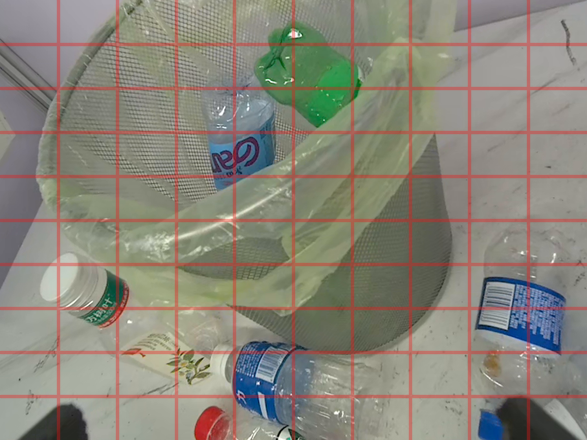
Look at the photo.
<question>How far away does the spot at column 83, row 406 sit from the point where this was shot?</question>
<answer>It's 535 millimetres away.</answer>
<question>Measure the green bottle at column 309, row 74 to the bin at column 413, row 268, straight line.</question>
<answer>Close to 165 millimetres.</answer>
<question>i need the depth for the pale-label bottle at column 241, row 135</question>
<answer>388 millimetres, roughly.</answer>
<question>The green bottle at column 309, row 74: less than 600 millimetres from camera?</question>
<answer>yep</answer>
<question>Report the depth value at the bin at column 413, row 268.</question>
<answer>333 millimetres, roughly.</answer>
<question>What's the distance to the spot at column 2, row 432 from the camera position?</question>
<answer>Estimated at 568 millimetres.</answer>
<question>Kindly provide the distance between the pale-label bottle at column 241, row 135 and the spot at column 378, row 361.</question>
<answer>Looks like 231 millimetres.</answer>
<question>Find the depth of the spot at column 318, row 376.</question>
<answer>Approximately 370 millimetres.</answer>
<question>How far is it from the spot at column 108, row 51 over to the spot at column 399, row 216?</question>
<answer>Roughly 252 millimetres in a straight line.</answer>
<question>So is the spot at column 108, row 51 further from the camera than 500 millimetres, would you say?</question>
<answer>nope</answer>
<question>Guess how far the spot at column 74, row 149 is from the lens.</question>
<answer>It's roughly 297 millimetres from the lens.</answer>
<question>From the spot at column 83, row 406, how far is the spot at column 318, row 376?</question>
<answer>Best guess: 326 millimetres.</answer>
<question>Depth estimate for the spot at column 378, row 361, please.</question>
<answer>418 millimetres, roughly.</answer>
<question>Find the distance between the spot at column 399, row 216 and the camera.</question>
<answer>Depth: 272 millimetres.</answer>
